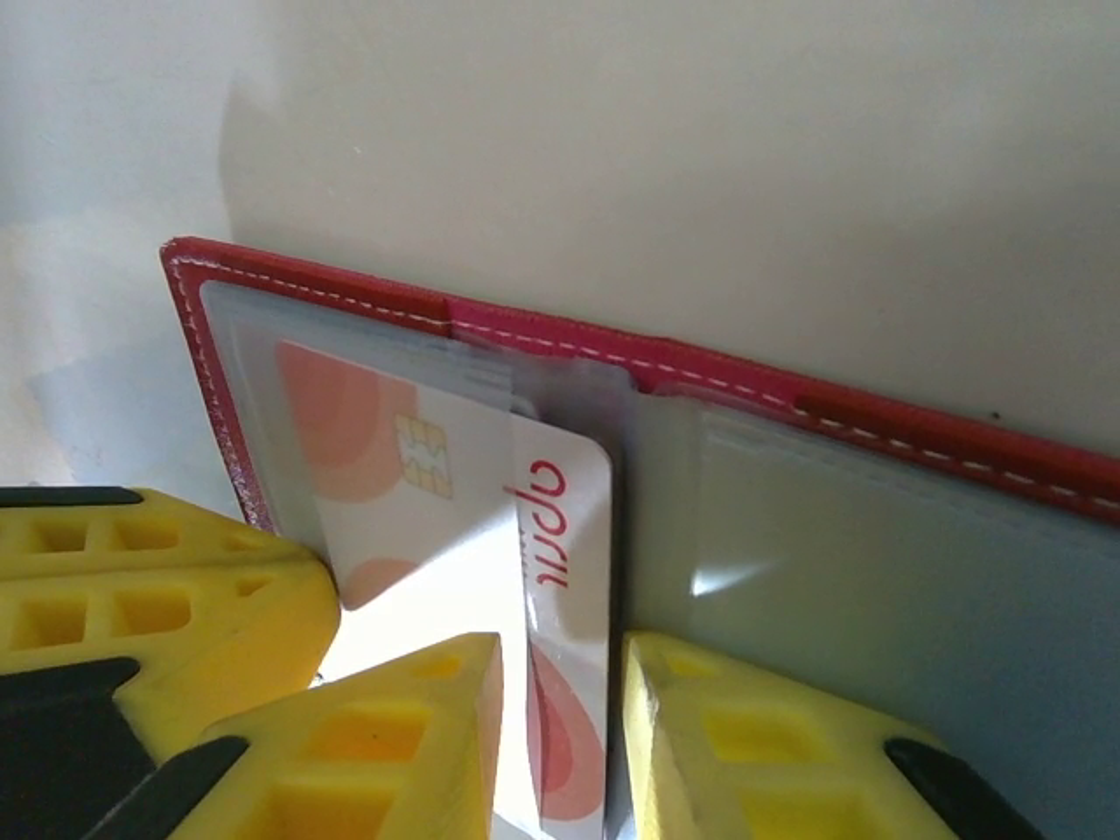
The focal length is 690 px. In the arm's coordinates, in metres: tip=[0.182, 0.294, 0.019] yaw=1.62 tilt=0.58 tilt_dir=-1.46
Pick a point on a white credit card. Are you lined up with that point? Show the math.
White credit card: pixel (569, 527)
Where the gripper would land: (571, 659)
Offset right in the picture ≈ -0.001 m
Offset up in the picture ≈ 0.023 m
Picture right, in the arm's axes = (cos(yaw), sin(yaw)) = (cos(1.62), sin(1.62)) = (-0.049, 0.999)
Picture up, in the arm's axes = (-sin(yaw), cos(yaw)) = (-0.999, -0.049)
Move = offset right · picture right + offset up · picture up = -0.001 · (-0.049, 0.999) + 0.023 · (-0.999, -0.049) = (-0.023, -0.002) m
Goal = tip + move = (0.182, 0.294) + (-0.023, -0.002) = (0.159, 0.292) m
Distance to move = √((-0.023)² + (-0.002)²) = 0.023 m
Lined up (within 0.02 m)? 0.023 ≥ 0.02, so no
